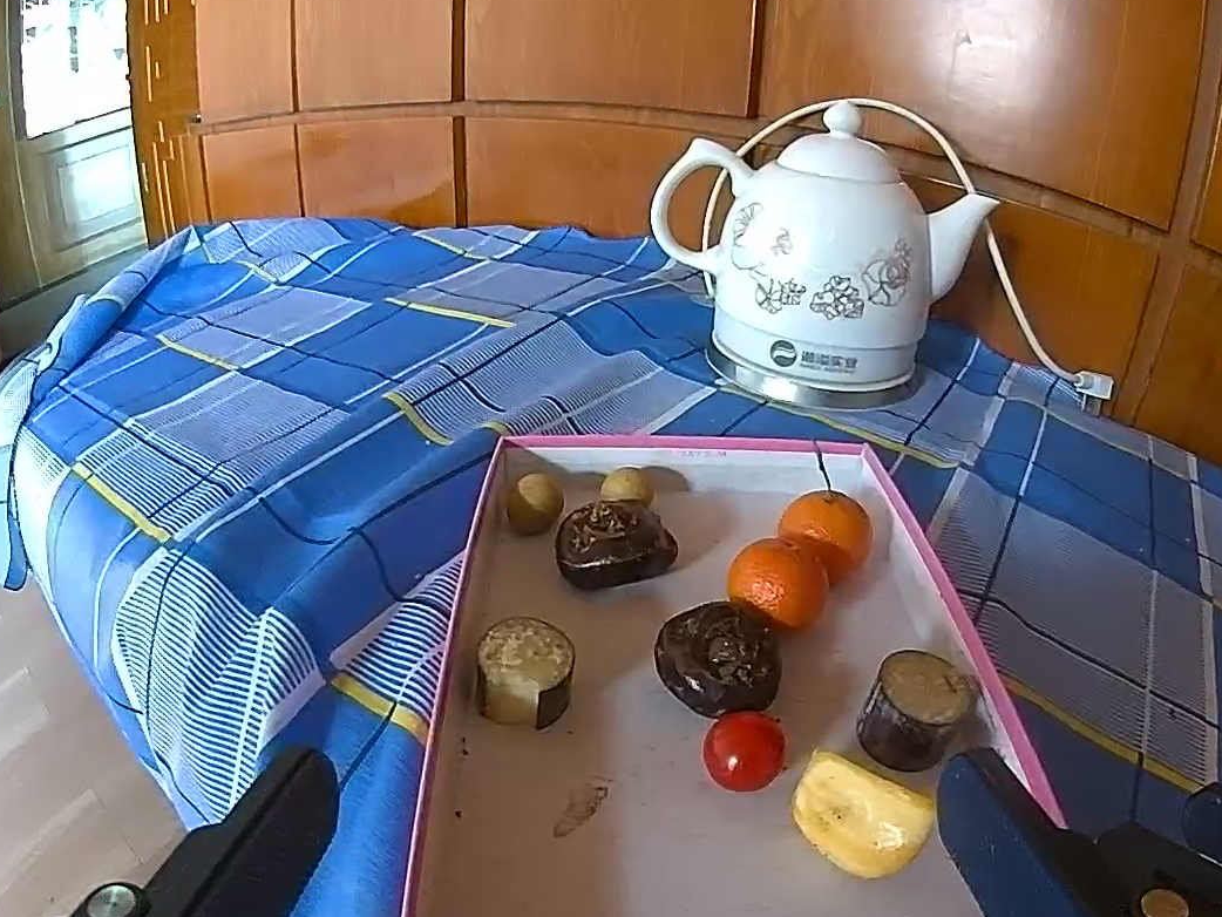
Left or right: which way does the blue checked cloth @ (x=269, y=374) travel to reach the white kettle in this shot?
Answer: right
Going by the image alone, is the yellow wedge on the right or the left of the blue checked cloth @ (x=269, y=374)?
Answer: right
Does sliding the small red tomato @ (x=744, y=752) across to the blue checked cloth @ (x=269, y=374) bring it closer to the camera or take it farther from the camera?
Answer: farther
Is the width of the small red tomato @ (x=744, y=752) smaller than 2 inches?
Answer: Yep.
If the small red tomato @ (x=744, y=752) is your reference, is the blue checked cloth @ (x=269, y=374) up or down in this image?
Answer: up
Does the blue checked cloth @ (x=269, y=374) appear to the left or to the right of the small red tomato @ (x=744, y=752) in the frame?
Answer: left
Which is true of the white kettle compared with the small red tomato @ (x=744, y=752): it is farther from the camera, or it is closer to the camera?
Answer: farther
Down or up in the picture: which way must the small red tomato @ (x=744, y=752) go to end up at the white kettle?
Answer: up
